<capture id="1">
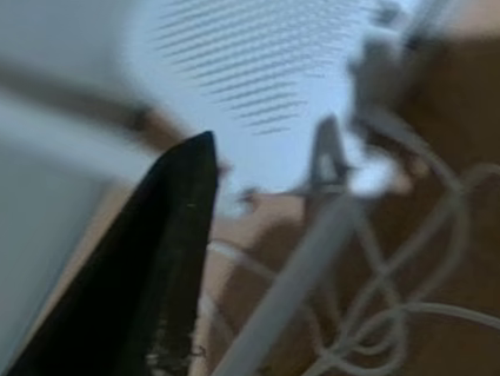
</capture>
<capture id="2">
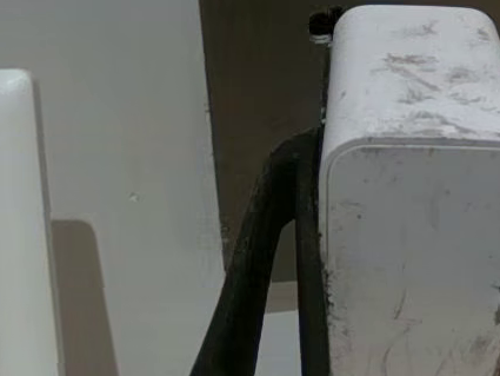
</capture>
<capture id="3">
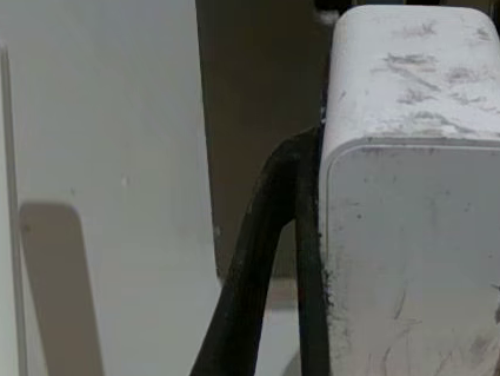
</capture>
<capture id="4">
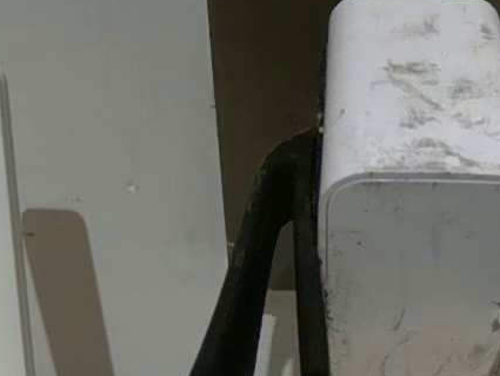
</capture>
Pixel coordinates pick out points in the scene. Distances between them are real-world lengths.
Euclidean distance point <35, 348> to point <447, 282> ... 4.8 in.
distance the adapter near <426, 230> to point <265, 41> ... 2.0 in.
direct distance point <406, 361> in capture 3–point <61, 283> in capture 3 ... 4.0 in.
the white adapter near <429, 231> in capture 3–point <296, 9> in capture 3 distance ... 2.3 in.
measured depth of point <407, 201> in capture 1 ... 13.0 in.
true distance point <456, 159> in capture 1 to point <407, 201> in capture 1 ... 1.1 in.
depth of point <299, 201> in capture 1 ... 12.9 in.
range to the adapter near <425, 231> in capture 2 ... 4.0 in.
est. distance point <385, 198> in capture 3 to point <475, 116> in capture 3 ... 0.6 in.
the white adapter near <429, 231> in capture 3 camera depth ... 4.1 in.
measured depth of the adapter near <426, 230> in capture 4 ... 3.8 in.
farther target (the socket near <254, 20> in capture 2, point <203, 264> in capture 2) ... Point <203, 264> in capture 2.
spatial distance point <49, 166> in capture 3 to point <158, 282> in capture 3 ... 1.5 in.
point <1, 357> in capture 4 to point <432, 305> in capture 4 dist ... 2.7 in.
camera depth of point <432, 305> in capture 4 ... 4.2 in.
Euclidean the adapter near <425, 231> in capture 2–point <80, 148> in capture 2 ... 4.1 in.
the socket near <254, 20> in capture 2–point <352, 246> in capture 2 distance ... 2.8 in.
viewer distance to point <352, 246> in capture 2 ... 4.1 in.
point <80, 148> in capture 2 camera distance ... 7.2 in.
